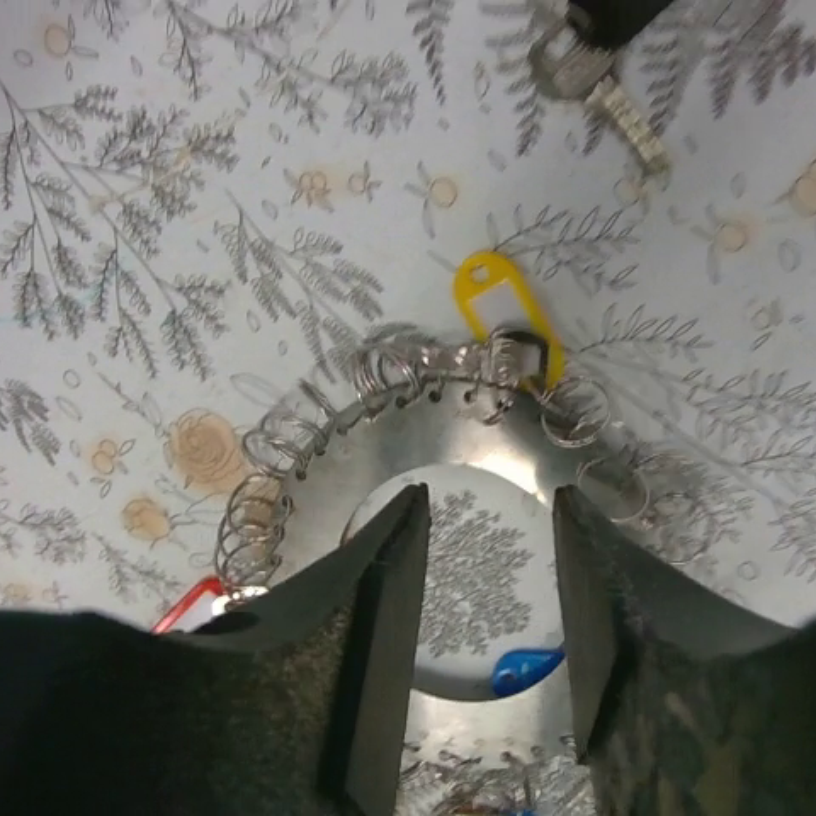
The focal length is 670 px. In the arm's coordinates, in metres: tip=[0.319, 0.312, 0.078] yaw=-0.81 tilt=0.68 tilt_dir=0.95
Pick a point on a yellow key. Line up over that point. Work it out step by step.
Yellow key: pixel (492, 293)
Spot straight below the gripper: (524, 432)
Gap right in the image: about -0.011 m
Gap up in the image: about 0.044 m
Image right, in the arm's axes = (cos(yaw), sin(yaw)) = (cos(-0.81), sin(-0.81)) = (0.689, -0.724)
Image up, in the arm's axes = (-sin(yaw), cos(yaw)) = (0.724, 0.689)
Move = gap right * image right + gap up * image up = -0.011 * (0.689, -0.724) + 0.044 * (0.724, 0.689) = (0.024, 0.038) m
New position = tip + move = (0.319, 0.312) + (0.024, 0.038) = (0.343, 0.350) m
Distance to move = sqrt(0.024^2 + 0.038^2) = 0.045 m
Lined up already (within 0.02 m)? 0.045 >= 0.02, so no
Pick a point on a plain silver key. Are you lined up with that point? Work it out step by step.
Plain silver key: pixel (575, 75)
Spot straight below the gripper: (524, 432)
Gap right in the image: about 0.013 m
Gap up in the image: about 0.106 m
Image right, in the arm's axes = (cos(yaw), sin(yaw)) = (cos(-0.81), sin(-0.81)) = (0.689, -0.724)
Image up, in the arm's axes = (-sin(yaw), cos(yaw)) = (0.724, 0.689)
Move = gap right * image right + gap up * image up = 0.013 * (0.689, -0.724) + 0.106 * (0.724, 0.689) = (0.086, 0.064) m
New position = tip + move = (0.319, 0.312) + (0.086, 0.064) = (0.405, 0.376) m
Distance to move = sqrt(0.086^2 + 0.064^2) = 0.107 m
Lined up (within 0.02 m)? 0.107 >= 0.02, so no
